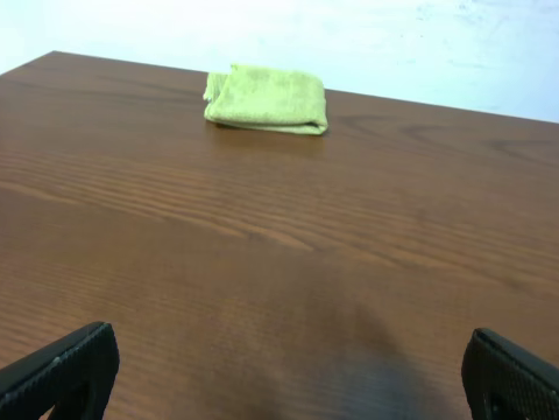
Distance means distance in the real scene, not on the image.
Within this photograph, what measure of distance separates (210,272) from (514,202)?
1.045 ft

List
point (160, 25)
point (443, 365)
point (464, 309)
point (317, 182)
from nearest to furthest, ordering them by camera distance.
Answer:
1. point (443, 365)
2. point (464, 309)
3. point (317, 182)
4. point (160, 25)

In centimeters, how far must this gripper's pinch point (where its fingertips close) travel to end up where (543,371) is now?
5.5

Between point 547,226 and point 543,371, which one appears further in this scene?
point 547,226

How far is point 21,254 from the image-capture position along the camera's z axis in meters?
0.306

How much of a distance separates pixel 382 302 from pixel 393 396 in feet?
0.232

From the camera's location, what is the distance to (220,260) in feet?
1.020

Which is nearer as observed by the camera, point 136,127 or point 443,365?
point 443,365

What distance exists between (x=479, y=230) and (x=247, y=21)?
1.544 feet

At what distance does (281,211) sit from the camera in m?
0.361

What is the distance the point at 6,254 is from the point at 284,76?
36.3 centimetres

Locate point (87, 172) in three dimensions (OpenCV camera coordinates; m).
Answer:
(-0.198, -0.039, 0.395)

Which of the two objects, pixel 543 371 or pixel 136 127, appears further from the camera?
pixel 136 127

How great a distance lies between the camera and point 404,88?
60.6cm

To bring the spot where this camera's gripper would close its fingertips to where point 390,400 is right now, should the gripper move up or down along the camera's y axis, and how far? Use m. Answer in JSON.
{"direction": "down", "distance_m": 0.083}

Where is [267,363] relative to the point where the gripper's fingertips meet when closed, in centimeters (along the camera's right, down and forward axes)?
(-0.9, 6.6, 15.0)

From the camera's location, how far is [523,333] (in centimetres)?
26.9

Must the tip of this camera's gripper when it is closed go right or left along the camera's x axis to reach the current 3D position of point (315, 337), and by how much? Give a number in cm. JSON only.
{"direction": "right", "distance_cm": 2.3}

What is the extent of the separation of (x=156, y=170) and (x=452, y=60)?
46.3 cm

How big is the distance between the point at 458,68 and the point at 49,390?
0.641m

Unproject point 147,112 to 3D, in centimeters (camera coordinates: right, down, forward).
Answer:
(-17.4, -12.8, 50.1)

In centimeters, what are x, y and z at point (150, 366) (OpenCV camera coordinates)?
(-8.2, 9.9, 24.0)

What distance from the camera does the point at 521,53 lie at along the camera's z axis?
53.9 centimetres

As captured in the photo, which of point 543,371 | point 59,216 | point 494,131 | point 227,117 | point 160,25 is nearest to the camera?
point 543,371

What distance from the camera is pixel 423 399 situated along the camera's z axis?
0.231 meters

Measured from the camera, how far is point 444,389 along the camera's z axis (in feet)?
0.775

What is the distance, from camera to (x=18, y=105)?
0.501m
